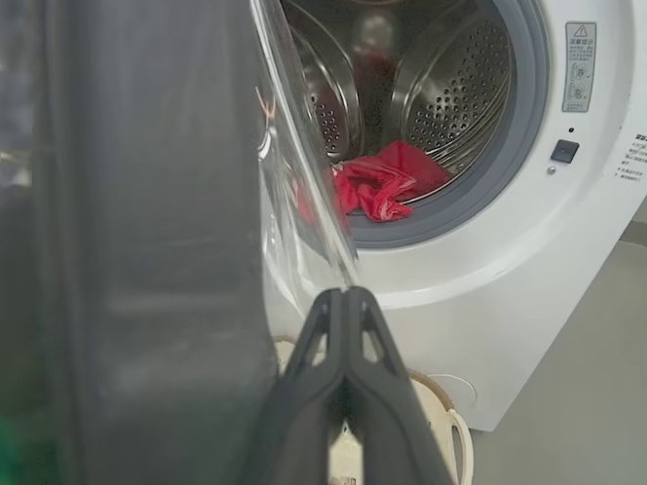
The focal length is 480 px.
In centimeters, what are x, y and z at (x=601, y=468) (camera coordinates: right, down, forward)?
(45.5, 37.3, 73.1)

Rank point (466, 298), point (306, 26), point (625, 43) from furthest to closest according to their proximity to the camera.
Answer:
point (306, 26)
point (466, 298)
point (625, 43)

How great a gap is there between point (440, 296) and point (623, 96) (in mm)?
289

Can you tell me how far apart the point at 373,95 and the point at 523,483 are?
67.8 centimetres

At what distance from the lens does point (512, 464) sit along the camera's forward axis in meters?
0.715

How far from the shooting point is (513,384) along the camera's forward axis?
2.159 feet

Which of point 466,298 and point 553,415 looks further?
point 553,415

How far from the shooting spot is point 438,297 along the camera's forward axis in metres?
0.583

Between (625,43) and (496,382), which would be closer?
(625,43)

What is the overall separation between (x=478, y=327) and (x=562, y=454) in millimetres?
339

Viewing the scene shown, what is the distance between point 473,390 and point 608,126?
1.321 feet

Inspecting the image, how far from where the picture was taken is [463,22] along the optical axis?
2.430 ft

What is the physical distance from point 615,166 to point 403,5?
0.445 m

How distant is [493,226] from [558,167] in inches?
3.73

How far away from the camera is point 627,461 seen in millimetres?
752

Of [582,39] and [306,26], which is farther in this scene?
[306,26]

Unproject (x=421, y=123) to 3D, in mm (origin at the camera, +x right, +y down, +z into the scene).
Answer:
(174, -209, 843)

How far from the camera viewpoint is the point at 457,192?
537mm

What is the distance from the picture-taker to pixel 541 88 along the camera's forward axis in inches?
17.71

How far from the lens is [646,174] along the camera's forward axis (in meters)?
0.466

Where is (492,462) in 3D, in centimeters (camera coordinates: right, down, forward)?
(26.5, 34.7, 71.3)

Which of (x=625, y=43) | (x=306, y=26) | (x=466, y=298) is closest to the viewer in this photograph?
(x=625, y=43)

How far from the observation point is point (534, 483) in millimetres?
692
